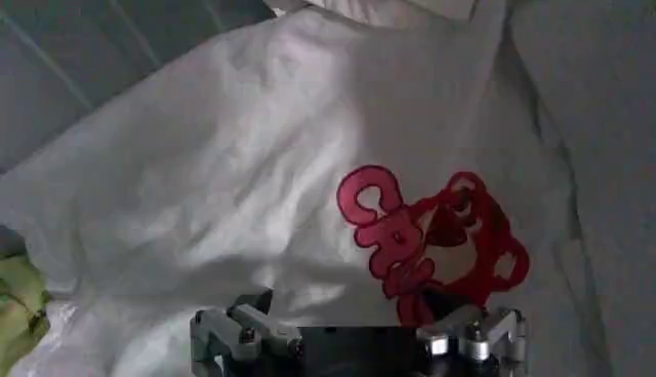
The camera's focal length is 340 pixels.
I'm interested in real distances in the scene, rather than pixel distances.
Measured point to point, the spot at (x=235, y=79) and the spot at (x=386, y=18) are 173 millimetres apart.
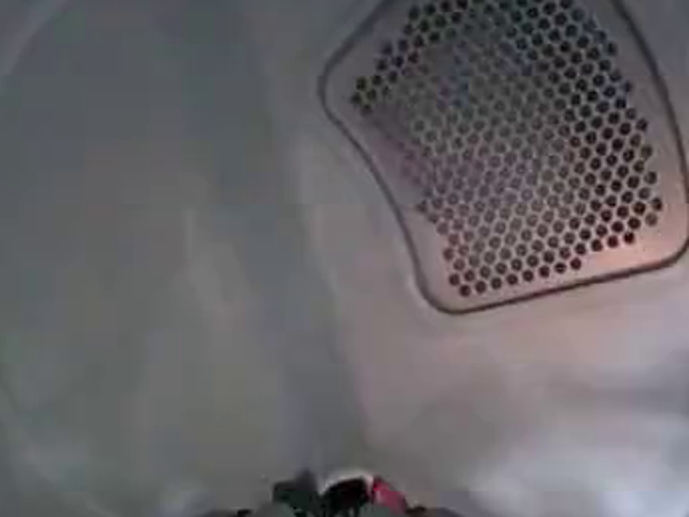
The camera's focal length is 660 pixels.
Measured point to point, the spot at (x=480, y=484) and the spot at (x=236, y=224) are 235 millimetres apart.
